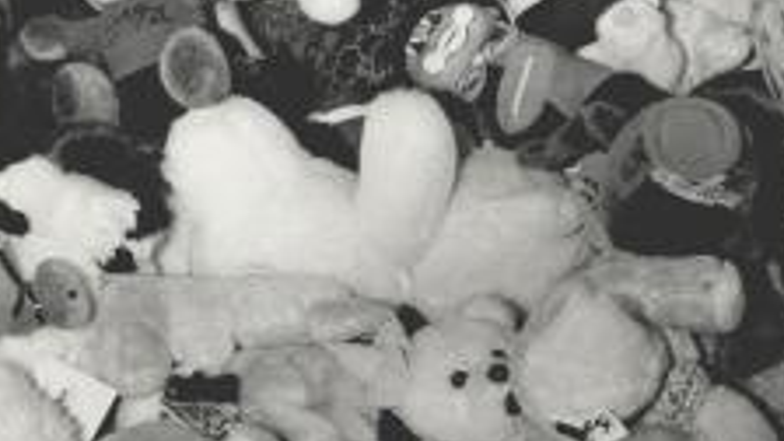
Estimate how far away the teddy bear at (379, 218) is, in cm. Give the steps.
Opposite edges: (163, 164), (596, 234)
Real size: about 40.6 cm
Size in pixels = sqrt((596 - 163)^2 + (234 - 164)^2) = 439 px
Focal length: about 1640 px
Distance = focal length * real size / size in pixels = 1640 * 40.6 / 439 = 151.7 cm
